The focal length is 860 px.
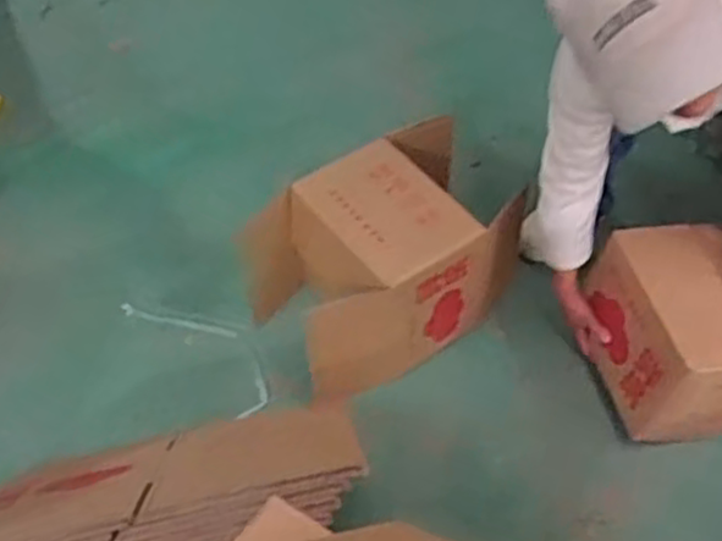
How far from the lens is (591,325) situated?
1607mm

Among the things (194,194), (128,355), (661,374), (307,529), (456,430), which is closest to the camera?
(307,529)

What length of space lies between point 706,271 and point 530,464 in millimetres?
477

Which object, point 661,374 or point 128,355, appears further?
point 128,355

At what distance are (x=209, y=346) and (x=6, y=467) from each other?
1.474ft

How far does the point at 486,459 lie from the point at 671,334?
422 mm

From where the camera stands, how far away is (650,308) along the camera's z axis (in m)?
1.445

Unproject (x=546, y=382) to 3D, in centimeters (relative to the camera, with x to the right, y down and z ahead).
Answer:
(36.7, 22.2, 169.4)

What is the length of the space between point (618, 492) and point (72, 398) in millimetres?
1082

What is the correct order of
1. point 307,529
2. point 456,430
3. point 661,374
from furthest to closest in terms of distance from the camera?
point 456,430
point 661,374
point 307,529

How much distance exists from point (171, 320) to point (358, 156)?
538 millimetres

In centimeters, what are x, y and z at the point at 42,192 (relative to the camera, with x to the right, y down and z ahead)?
(-76.9, -18.9, 212.7)

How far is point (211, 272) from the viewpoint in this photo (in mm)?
2336

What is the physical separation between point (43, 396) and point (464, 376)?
0.846 metres

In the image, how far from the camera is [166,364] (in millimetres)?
1794

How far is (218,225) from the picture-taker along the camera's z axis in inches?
92.45

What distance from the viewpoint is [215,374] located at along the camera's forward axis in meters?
1.794

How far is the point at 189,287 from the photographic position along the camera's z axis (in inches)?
91.08

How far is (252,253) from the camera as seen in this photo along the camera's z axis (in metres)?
1.745

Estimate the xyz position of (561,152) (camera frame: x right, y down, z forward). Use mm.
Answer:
(323, -191, 1380)

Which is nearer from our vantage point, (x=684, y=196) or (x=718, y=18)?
(x=718, y=18)

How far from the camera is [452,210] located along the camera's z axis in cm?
156.8
